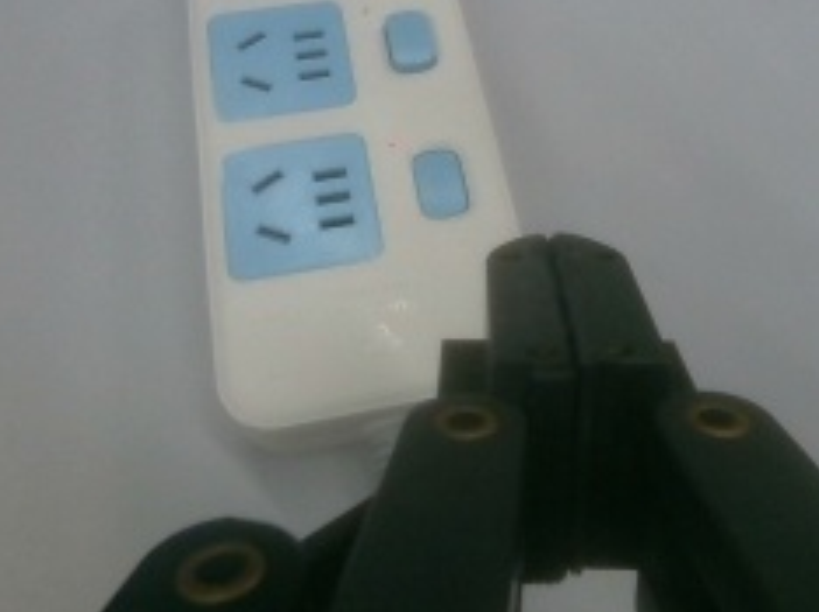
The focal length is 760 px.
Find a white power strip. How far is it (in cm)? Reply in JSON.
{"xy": [351, 169], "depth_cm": 17.9}
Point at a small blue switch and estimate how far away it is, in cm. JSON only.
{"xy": [435, 166], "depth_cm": 18.1}
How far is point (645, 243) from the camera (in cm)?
21.0
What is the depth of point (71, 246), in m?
0.198
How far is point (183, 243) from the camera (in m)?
0.201
